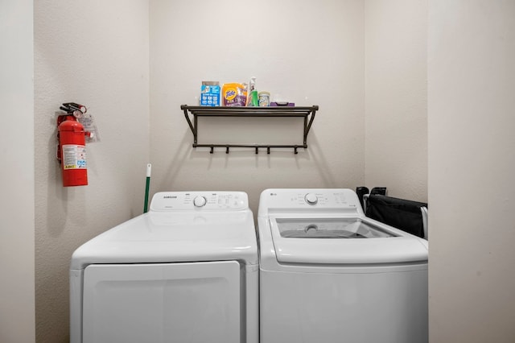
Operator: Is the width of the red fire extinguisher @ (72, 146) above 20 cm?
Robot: No
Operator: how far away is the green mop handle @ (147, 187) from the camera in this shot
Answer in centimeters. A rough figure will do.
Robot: 148 cm
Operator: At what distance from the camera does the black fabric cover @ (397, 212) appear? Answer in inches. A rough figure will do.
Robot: 47 in
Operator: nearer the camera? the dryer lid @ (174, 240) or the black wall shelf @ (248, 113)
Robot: The dryer lid
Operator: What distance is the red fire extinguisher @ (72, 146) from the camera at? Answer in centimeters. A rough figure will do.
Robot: 95 cm
